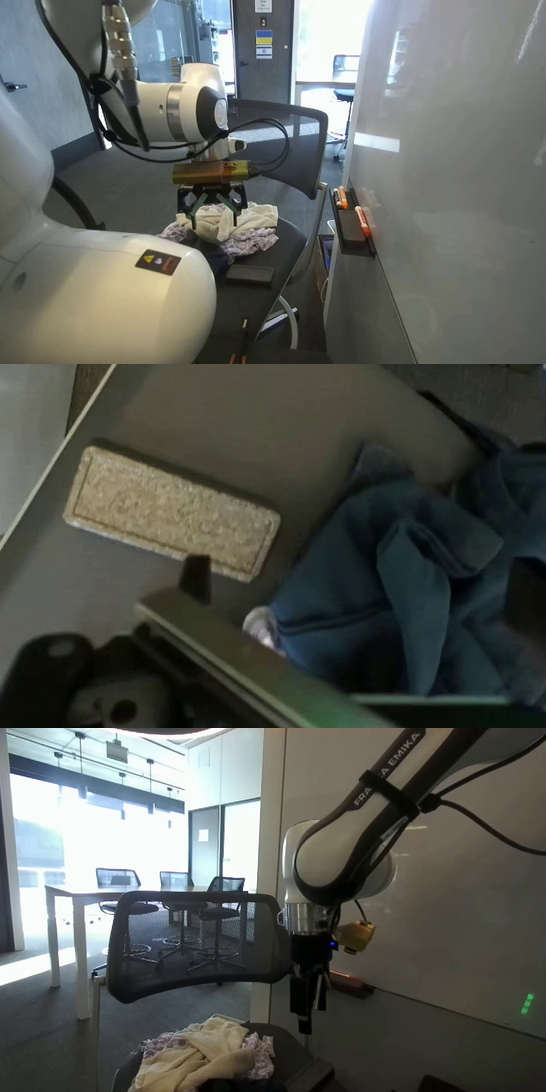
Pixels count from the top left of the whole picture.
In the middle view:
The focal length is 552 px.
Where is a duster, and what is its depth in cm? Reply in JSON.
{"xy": [171, 513], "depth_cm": 33.5}
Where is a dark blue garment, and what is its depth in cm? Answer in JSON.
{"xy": [421, 585], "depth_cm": 30.3}
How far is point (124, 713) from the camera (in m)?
0.111
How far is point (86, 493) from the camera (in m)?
0.329
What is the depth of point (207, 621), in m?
0.110
